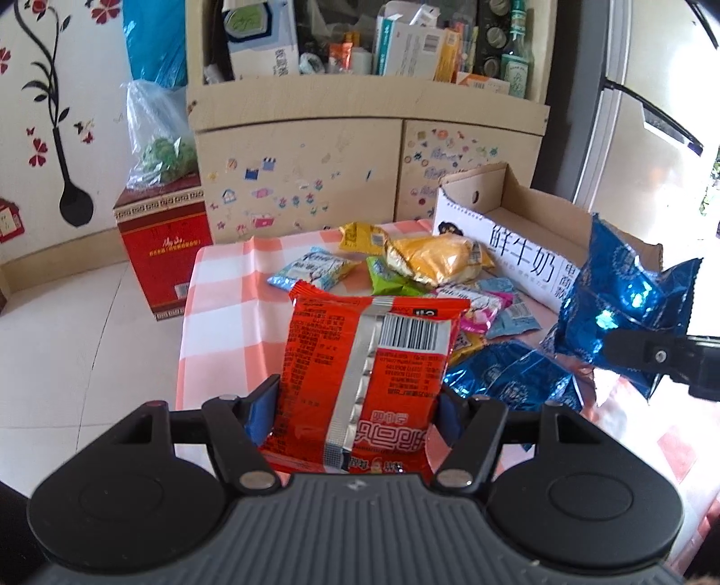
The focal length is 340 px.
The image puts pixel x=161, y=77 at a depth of 0.527 m.
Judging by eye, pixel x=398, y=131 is 0.404 m from the camera.
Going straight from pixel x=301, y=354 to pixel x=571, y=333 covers 0.143 m.
